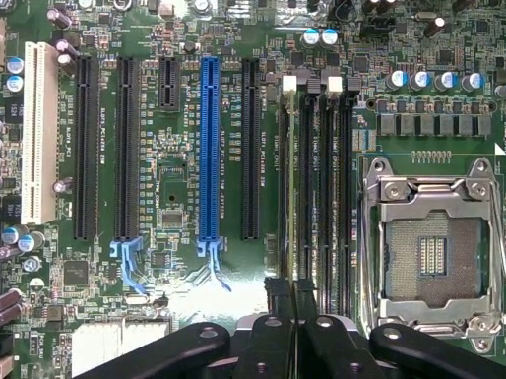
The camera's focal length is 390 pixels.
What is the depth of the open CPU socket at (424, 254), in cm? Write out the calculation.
Real size: about 7.8 cm
Edges: (359, 254), (505, 254)
Size in pixels = 505 - 359 = 146 px
Depth = focal length * real size / size in pixels = 390 * 7.8 / 146 = 20.8 cm
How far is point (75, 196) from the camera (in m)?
0.190
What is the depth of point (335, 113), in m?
0.201
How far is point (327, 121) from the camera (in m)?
0.201
